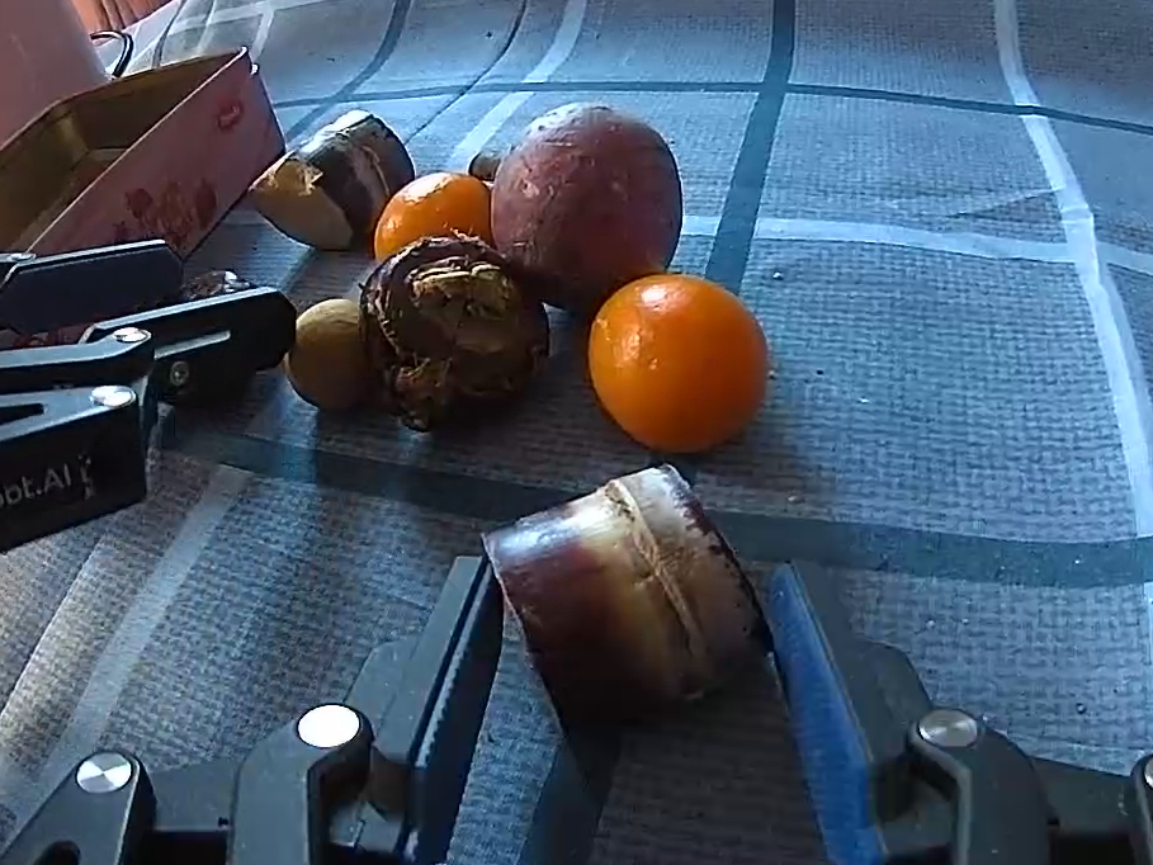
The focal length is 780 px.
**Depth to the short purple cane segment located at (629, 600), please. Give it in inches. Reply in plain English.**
Roughly 4.1 inches.

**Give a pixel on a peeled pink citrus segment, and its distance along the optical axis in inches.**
I can't see the peeled pink citrus segment here.

